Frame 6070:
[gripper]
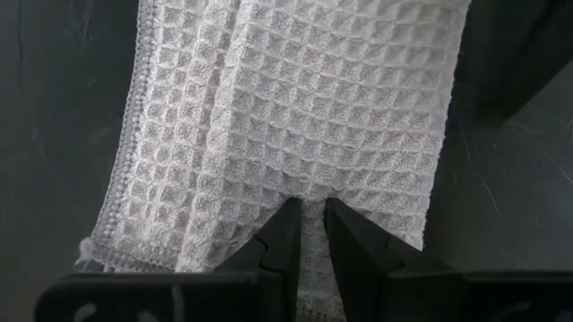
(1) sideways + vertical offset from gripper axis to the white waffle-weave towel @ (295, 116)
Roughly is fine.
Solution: 0.01 m left / 0.04 m up.
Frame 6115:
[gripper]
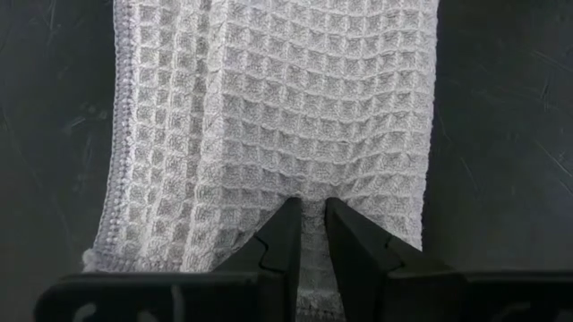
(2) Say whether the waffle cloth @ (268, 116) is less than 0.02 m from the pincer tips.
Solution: No.
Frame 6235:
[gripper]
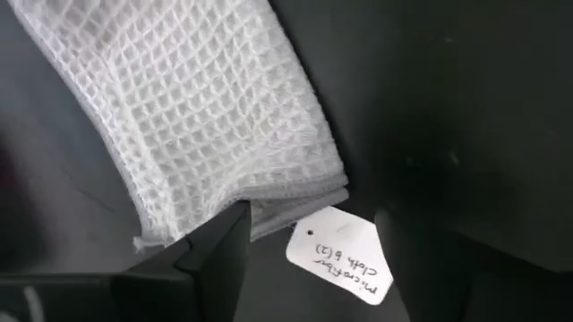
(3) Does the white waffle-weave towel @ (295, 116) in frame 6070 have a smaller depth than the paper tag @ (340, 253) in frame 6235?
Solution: Yes.
